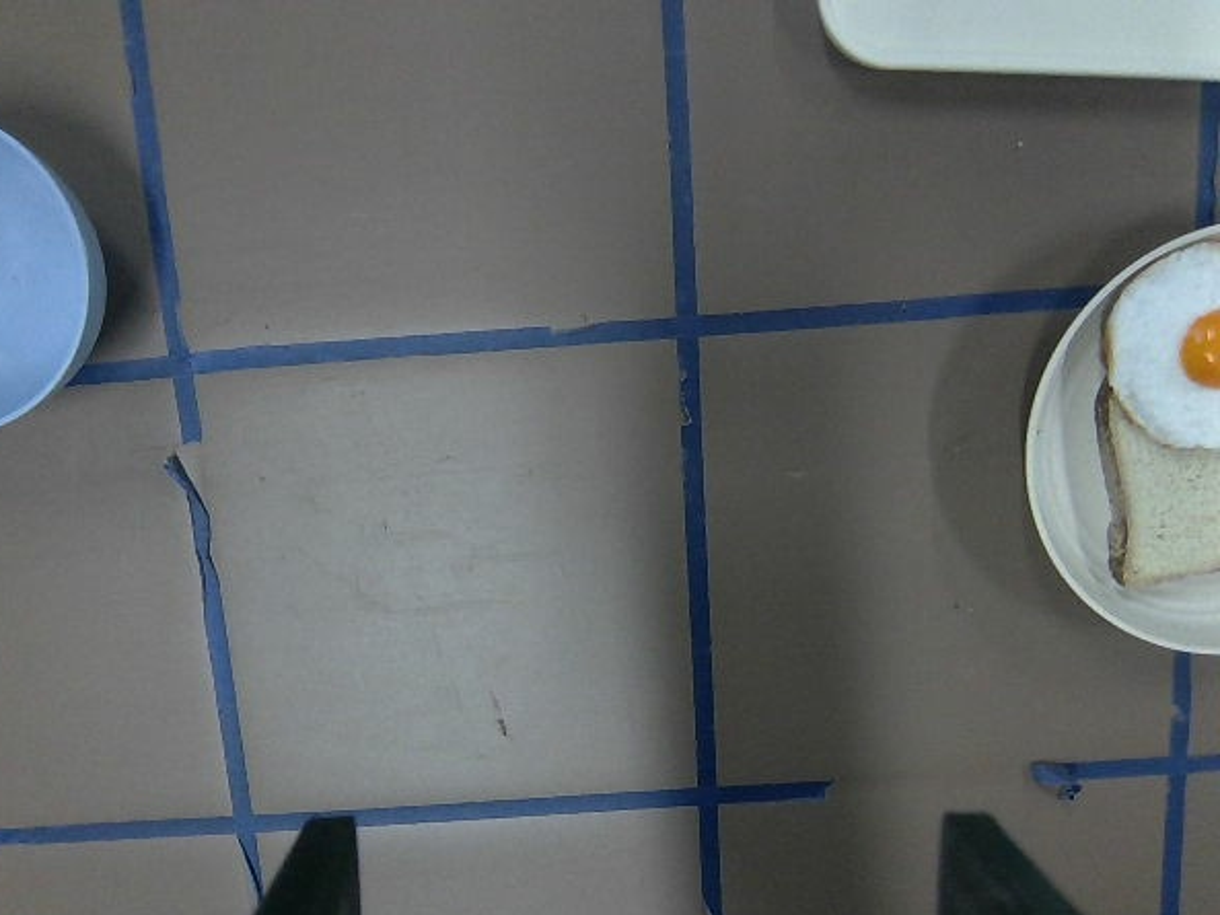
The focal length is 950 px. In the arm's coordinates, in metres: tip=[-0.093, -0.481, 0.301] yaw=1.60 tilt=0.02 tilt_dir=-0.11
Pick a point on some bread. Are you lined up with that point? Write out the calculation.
Bread: at (1163, 488)
Where the gripper would land: (599, 528)
Offset right in the picture ≈ 0.261 m
Offset up in the picture ≈ 0.016 m
Picture right, in the arm's axes = (cos(yaw), sin(yaw)) = (cos(1.60), sin(1.60)) = (-0.029, 1.000)
Picture up, in the arm's axes = (-sin(yaw), cos(yaw)) = (-1.000, -0.029)
Move = offset right × picture right + offset up × picture up = 0.261 × (-0.029, 1.000) + 0.016 × (-1.000, -0.029) = (-0.024, 0.261) m
New position = tip + move = (-0.093, -0.481) + (-0.024, 0.261) = (-0.117, -0.220) m
Distance to move = √((-0.024)² + 0.261²) = 0.262 m
Lined up (within 0.02 m)? 0.262 ≥ 0.02, so no
